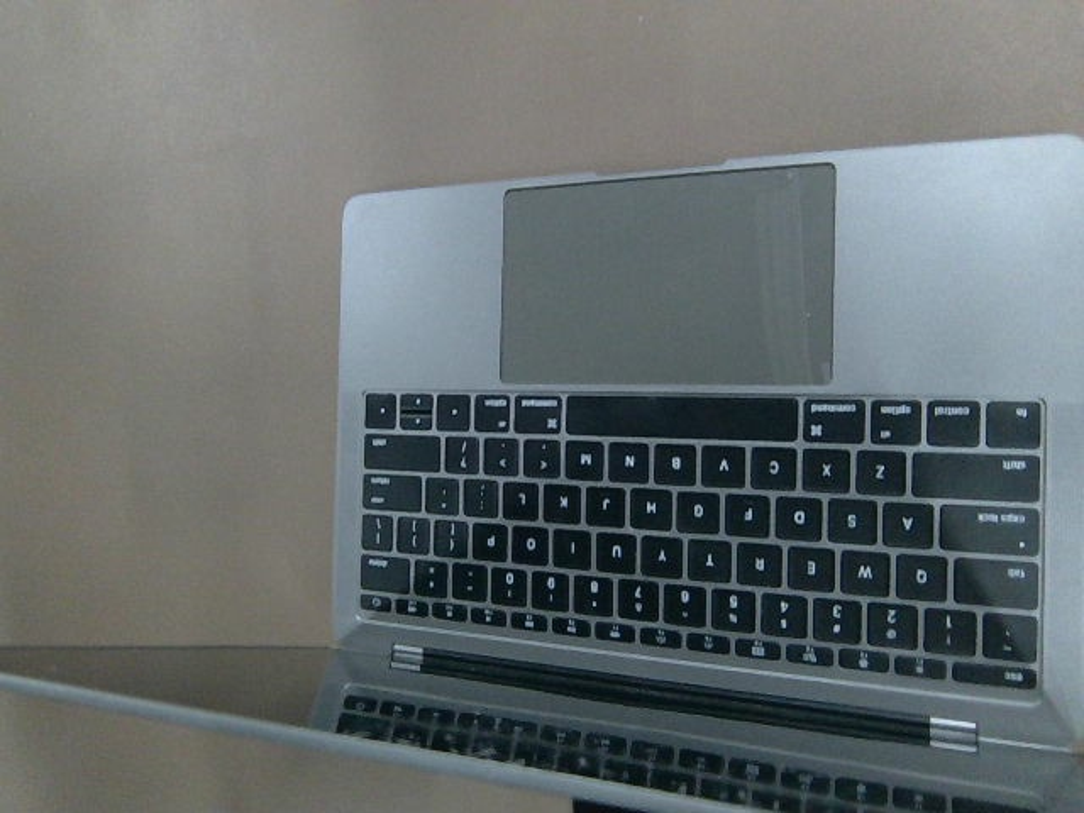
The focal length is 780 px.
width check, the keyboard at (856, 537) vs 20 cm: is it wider No
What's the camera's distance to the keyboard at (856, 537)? Maybe 11.7 in.
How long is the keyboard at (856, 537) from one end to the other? Roughly 11.1 in.
